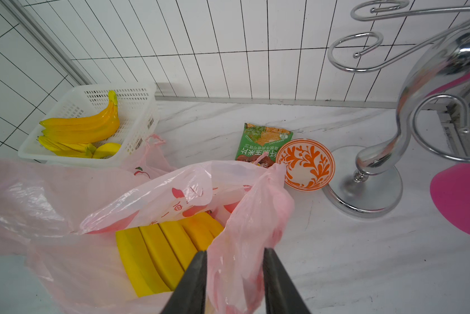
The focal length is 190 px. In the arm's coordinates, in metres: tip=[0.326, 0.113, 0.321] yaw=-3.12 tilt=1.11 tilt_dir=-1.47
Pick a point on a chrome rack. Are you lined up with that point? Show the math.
Chrome rack: pixel (438, 87)
Where the gripper would land if lowered vertically: (261, 291)
Offset right in the picture ≈ 0.210 m
Offset up in the picture ≈ 0.157 m
Picture right, in the arm's axes = (cos(yaw), sin(yaw)) = (cos(-3.12), sin(-3.12)) = (-1.000, -0.022)
Picture up, in the arm's axes = (-sin(yaw), cos(yaw)) = (0.022, -1.000)
Move = offset right * picture right + offset up * picture up = 0.210 * (-1.000, -0.022) + 0.157 * (0.022, -1.000) = (-0.207, -0.162) m
New position = tip + move = (0.326, 0.113) + (-0.207, -0.162) = (0.119, -0.049) m
Distance to move = sqrt((-0.207)^2 + (-0.162)^2) = 0.263 m
Lined up (within 0.02 m)? 0.263 >= 0.02, so no
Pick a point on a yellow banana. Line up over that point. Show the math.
Yellow banana: pixel (159, 252)
Where the gripper would land if lowered vertically: (261, 291)
Offset right in the picture ≈ -0.159 m
Offset up in the picture ≈ 0.045 m
Picture right, in the arm's axes = (cos(yaw), sin(yaw)) = (cos(-3.12), sin(-3.12)) = (-1.000, -0.022)
Picture up, in the arm's axes = (-sin(yaw), cos(yaw)) = (0.022, -1.000)
Move = offset right * picture right + offset up * picture up = -0.159 * (-1.000, -0.022) + 0.045 * (0.022, -1.000) = (0.160, -0.042) m
New position = tip + move = (0.326, 0.113) + (0.160, -0.042) = (0.486, 0.071) m
Distance to move = sqrt(0.160^2 + (-0.042)^2) = 0.165 m
Lined up before moving (within 0.02 m)? 0.165 >= 0.02, so no
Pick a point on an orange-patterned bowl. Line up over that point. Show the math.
Orange-patterned bowl: pixel (306, 163)
Where the gripper would land if lowered vertically: (261, 291)
Offset right in the picture ≈ 0.119 m
Offset up in the picture ≈ 0.222 m
Picture right, in the arm's axes = (cos(yaw), sin(yaw)) = (cos(-3.12), sin(-3.12)) = (-1.000, -0.022)
Picture up, in the arm's axes = (-sin(yaw), cos(yaw)) = (0.022, -1.000)
Move = offset right * picture right + offset up * picture up = 0.119 * (-1.000, -0.022) + 0.222 * (0.022, -1.000) = (-0.114, -0.225) m
New position = tip + move = (0.326, 0.113) + (-0.114, -0.225) = (0.212, -0.112) m
Distance to move = sqrt((-0.114)^2 + (-0.225)^2) = 0.252 m
Lined up before moving (within 0.02 m)? 0.252 >= 0.02, so no
